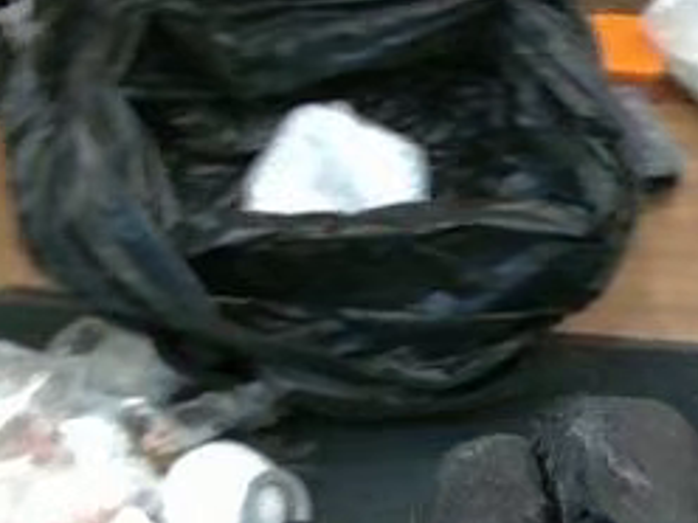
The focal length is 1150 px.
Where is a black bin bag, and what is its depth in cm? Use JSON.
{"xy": [170, 66], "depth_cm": 99.7}
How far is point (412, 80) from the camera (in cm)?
106.8
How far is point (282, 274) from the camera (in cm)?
88.3
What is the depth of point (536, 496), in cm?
8.2
